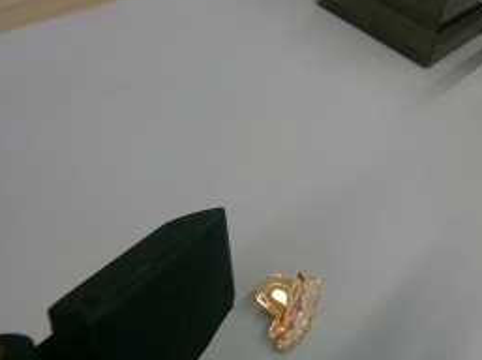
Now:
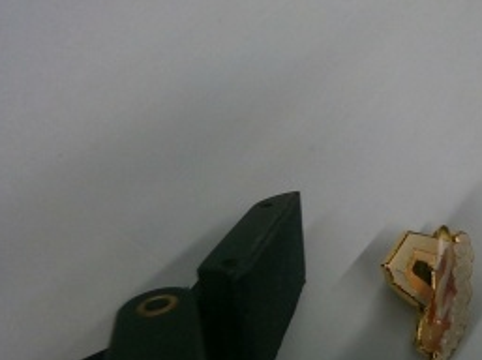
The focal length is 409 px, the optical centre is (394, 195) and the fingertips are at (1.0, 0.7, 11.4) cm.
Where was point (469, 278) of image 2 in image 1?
[315, 304]
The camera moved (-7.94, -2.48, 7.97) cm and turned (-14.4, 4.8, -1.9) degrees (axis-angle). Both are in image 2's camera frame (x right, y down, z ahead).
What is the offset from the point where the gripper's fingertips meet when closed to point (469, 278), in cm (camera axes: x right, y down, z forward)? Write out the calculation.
Match in image 1: (315, 304)
Lens distortion: small
Corrected for the turn = (315, 304) rotated by (14.4, -4.8, 1.9) degrees = (280, 197)
Shift in x = 280 - 469 = -189 px
Pixels from centre = 280 - 394 = -114 px
Depth = (focal length × move right - pixels from centre × move ahead) / shift = (409 × (-7.94) - (-114) × 7.97) / (-189) = (-3247.46 - (-908.58)) / (-189) = -2338.88 / (-189) = 12.4 cm
Right of the camera = (x - centre x) × depth / focal length = (469 - 394) × 12.4 / 409 = 2.3 cm
Down from the camera = (y - centre y) × depth / focal length = (278 - 195) × 12.4 / 409 = 2.5 cm
Offset = (right, down, depth) - fingertips = (2.3, 2.5, 12.4) - (1.0, 0.7, 11.4) = (1.3, 1.8, 1.0) cm
Between the fingers? no
